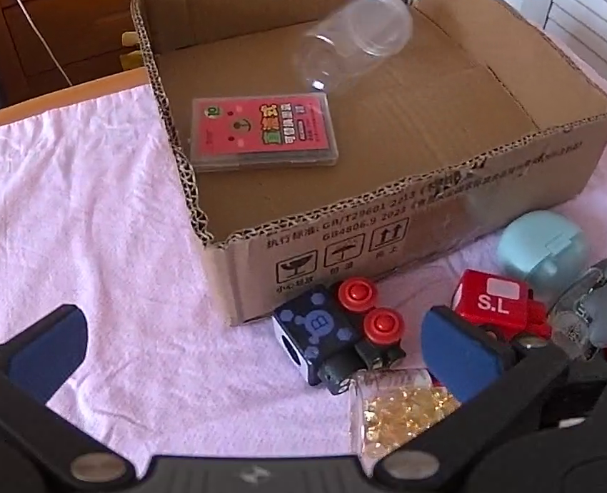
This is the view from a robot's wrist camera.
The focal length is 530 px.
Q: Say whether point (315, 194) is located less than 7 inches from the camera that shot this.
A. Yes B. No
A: B.
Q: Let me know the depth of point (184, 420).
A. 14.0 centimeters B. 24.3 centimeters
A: B.
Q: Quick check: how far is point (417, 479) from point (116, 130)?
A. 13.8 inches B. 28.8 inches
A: A.
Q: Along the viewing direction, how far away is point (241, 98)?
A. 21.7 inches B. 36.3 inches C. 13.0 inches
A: C.
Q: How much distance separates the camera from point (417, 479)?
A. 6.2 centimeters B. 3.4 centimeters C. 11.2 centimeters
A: A.
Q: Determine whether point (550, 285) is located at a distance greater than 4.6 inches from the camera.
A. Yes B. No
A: A.
